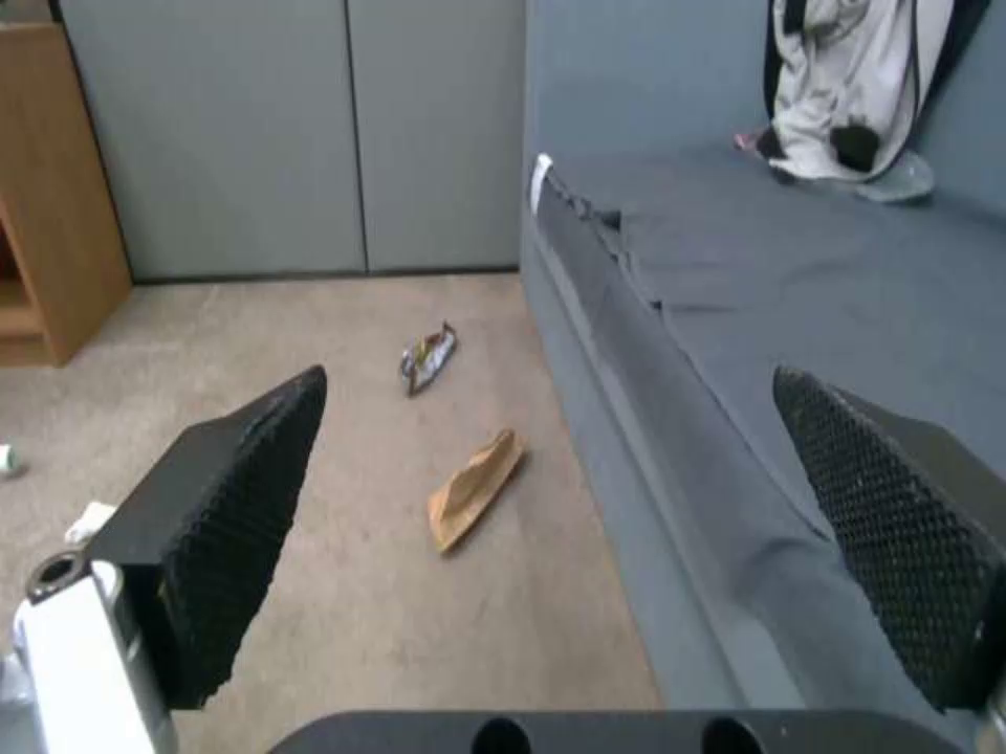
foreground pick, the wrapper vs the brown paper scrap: The brown paper scrap.
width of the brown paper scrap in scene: 7 cm.
